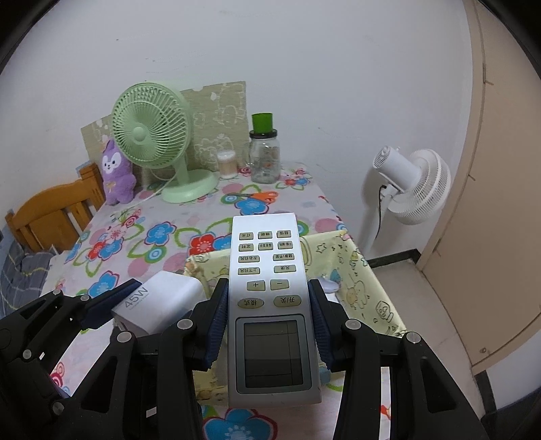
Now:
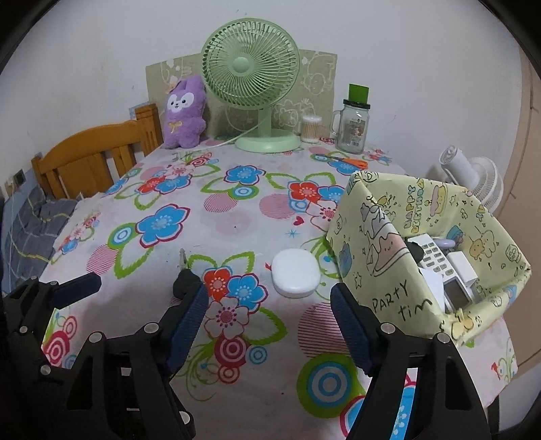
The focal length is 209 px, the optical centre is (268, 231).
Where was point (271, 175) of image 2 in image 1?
[179, 231]
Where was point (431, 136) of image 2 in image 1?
[364, 139]
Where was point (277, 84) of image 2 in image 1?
[172, 144]
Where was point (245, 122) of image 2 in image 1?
[172, 167]
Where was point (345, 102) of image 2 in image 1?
[250, 135]
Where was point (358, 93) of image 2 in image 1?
[262, 123]
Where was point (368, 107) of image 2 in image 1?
[274, 134]
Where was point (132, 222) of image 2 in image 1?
[85, 289]
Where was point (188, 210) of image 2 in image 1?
[118, 276]
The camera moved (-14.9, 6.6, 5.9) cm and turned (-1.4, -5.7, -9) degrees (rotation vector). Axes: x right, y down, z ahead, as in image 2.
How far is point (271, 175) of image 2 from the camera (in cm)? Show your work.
In image 1: (179, 231)
Lens distortion: too large to triangulate
Depth by eye ≈ 37.7 cm
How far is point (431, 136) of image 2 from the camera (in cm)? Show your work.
In image 1: (364, 139)
Lens distortion: too large to triangulate
Depth by eye ≈ 53.5 cm
